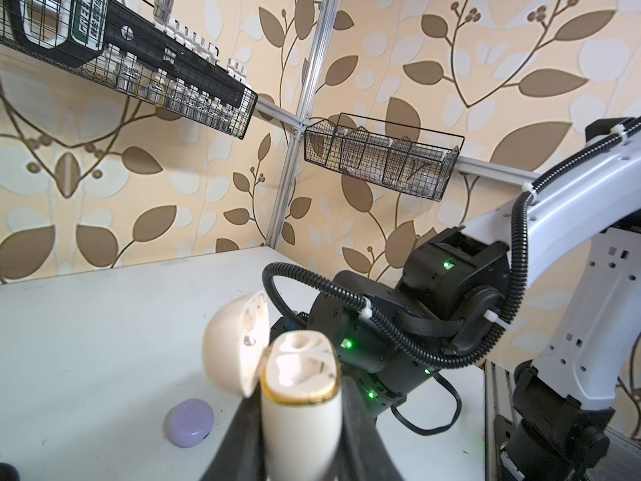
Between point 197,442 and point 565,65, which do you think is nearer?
point 197,442

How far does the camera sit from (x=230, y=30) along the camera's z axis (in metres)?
0.61

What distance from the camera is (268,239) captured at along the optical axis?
3.254 ft

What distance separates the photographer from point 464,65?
2.241 feet

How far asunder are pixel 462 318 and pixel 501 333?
1.10 inches

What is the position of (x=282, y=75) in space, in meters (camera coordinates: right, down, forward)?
(-0.115, -0.459, 0.794)

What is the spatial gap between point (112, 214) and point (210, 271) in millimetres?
236

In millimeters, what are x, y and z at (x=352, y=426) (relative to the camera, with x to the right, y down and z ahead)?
(8, 45, 71)

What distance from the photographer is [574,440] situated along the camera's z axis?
0.34 metres

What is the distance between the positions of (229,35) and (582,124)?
784 mm

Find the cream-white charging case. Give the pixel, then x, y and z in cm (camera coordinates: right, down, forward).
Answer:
(299, 413), at (-0.5, 3.8, 6.2)

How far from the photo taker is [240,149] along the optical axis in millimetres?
753

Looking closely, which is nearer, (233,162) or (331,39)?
(233,162)

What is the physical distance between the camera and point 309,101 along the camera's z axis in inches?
34.97

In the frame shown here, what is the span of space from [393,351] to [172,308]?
429 millimetres

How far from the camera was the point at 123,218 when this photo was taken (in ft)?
1.81

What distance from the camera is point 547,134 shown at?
61.7cm

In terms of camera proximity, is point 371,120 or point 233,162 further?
point 371,120
